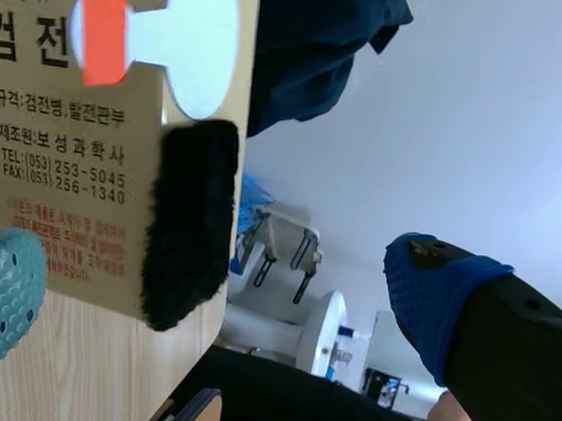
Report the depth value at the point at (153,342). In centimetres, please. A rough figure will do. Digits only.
45
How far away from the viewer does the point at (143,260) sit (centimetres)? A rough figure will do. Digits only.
21
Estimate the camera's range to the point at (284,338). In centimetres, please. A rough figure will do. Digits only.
235
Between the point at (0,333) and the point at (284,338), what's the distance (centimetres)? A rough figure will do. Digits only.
234
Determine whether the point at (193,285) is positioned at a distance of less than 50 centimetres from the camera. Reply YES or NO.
YES
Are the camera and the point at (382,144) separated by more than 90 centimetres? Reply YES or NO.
YES
